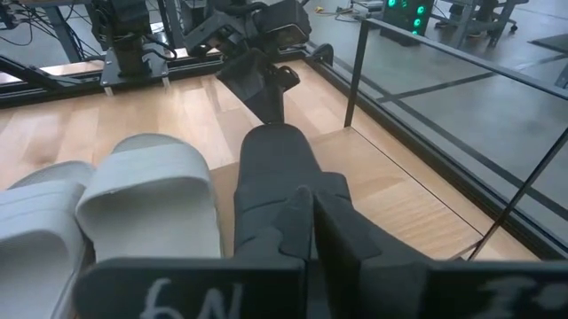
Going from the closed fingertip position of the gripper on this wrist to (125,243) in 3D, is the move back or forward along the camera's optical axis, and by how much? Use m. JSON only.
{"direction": "forward", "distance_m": 0.111}

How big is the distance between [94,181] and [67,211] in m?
0.03

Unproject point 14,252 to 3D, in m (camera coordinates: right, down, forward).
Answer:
(-0.180, 0.064, 0.191)

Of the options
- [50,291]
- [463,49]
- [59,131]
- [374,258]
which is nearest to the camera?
[374,258]

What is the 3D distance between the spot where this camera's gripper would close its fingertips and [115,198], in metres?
0.18

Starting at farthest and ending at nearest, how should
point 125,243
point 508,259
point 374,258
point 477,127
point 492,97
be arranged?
point 492,97 → point 477,127 → point 508,259 → point 125,243 → point 374,258

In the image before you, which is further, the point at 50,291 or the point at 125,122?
the point at 125,122

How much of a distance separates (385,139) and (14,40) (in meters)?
1.96

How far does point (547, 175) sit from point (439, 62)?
57.31 inches

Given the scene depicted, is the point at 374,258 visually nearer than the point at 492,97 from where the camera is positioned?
Yes

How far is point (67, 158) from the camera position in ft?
1.31

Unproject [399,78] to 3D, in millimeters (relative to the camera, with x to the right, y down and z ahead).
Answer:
(966, -644, 2348)

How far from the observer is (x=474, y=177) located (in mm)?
330

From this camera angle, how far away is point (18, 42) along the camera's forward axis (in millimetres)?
1484

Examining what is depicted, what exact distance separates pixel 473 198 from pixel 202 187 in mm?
294

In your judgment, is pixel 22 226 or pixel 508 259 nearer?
pixel 22 226

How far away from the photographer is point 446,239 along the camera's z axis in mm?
238

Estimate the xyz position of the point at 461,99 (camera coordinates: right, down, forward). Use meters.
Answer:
(1.309, -0.418, 2.083)

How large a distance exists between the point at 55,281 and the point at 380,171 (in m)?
0.29

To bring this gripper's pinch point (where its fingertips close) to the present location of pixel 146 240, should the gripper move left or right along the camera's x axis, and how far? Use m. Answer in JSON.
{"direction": "left", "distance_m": 0.116}

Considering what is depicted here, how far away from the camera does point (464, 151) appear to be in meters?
1.64

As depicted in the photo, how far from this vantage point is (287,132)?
12.24 inches

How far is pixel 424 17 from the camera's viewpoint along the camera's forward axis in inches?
107.72

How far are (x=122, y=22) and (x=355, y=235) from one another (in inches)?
22.16

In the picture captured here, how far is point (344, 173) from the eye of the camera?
30.9 centimetres

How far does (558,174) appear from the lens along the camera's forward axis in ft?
4.90

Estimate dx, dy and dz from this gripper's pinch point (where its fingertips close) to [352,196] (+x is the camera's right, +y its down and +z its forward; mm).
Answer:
(59, 20, 174)
